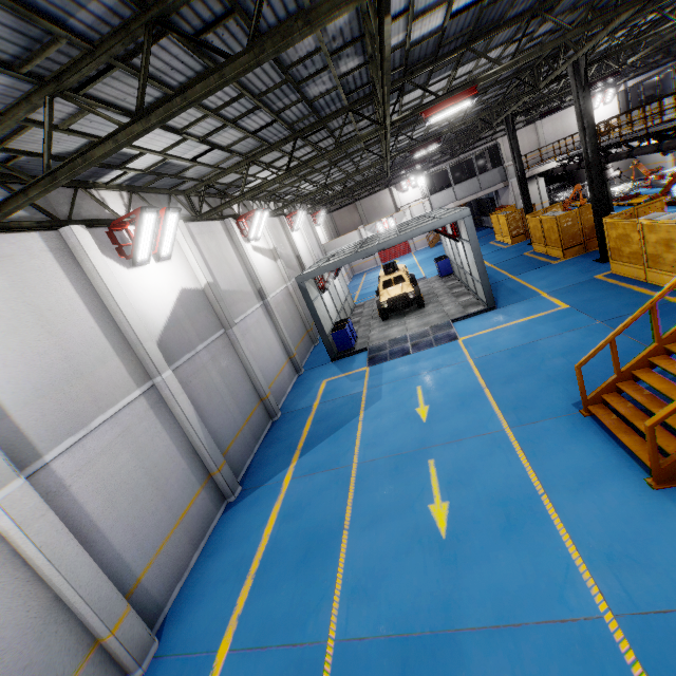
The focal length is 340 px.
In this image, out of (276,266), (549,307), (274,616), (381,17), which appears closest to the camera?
(381,17)

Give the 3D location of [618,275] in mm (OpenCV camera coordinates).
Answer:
(11019, -2469, 13281)

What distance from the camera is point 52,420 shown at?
6.15m

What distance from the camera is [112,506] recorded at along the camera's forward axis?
21.9 feet

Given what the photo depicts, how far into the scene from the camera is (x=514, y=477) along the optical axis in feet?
22.1

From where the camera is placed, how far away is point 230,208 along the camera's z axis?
52.3 feet

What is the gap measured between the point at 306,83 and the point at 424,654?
11.5 meters

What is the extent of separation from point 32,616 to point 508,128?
90.0 ft

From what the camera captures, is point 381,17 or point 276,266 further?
point 276,266

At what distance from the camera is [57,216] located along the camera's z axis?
24.9 feet

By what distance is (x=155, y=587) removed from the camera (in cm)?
695

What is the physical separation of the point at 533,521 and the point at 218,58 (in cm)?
981

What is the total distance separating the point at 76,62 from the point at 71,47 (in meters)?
0.25

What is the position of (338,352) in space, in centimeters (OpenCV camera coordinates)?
(3, 73, 1722)

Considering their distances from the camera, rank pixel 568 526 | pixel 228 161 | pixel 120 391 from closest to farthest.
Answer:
pixel 568 526
pixel 120 391
pixel 228 161

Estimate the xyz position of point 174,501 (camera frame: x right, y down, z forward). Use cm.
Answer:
(-387, 387, 802)

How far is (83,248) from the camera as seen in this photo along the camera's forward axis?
7.62m

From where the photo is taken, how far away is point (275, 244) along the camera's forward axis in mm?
19281

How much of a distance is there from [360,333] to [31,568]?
50.1ft

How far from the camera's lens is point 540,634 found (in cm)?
442

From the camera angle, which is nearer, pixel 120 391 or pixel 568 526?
pixel 568 526

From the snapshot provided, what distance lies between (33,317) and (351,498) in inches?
296
